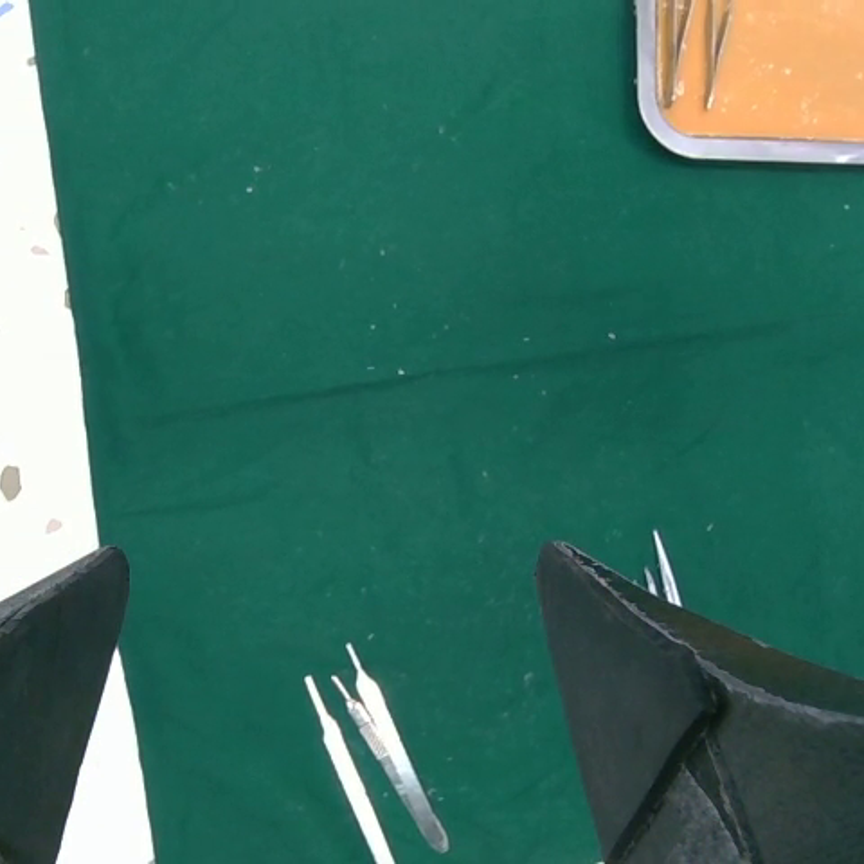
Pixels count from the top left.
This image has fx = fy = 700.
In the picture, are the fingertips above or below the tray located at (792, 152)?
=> below
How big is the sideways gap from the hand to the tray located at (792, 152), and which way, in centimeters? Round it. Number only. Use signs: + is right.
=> 27
